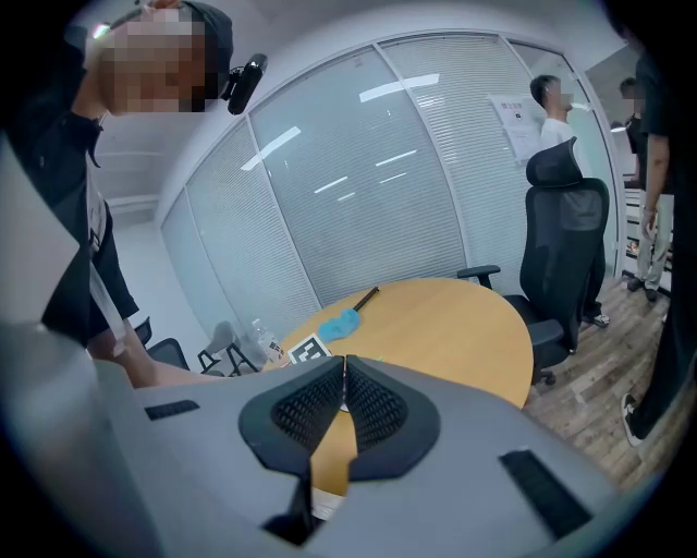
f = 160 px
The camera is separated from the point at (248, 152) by 102.0 cm.
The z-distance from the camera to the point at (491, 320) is 40.8 cm.
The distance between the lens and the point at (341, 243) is 108.8 cm.
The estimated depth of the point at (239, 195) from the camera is 116.0 cm.
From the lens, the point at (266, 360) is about 174.5 cm away.
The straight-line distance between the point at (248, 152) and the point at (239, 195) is 37.1 cm.
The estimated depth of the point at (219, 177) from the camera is 115.2 cm.
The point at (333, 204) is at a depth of 101.6 cm.
